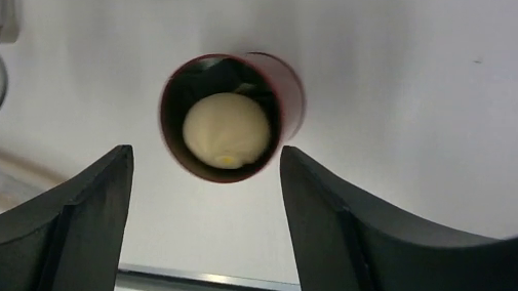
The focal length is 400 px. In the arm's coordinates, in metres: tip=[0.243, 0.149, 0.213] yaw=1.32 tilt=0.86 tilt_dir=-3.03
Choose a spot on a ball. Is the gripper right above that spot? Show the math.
Ball: pixel (227, 130)
Spot straight below the gripper: (280, 118)
Offset right in the picture ≈ -0.030 m
Offset up in the picture ≈ -0.008 m
Picture right, in the arm's axes = (cos(yaw), sin(yaw)) = (cos(1.32), sin(1.32)) = (0.248, 0.969)
Picture up, in the arm's axes = (-sin(yaw), cos(yaw)) = (-0.969, 0.248)
Move = offset right * picture right + offset up * picture up = -0.030 * (0.248, 0.969) + (-0.008) * (-0.969, 0.248) = (0.000, -0.031) m
New position = tip + move = (0.243, 0.149) + (0.000, -0.031) = (0.243, 0.118) m
Length of the move = sqrt(0.000^2 + (-0.031)^2) = 0.031 m
Lined up (within 0.02 m)? 0.031 >= 0.02, so no
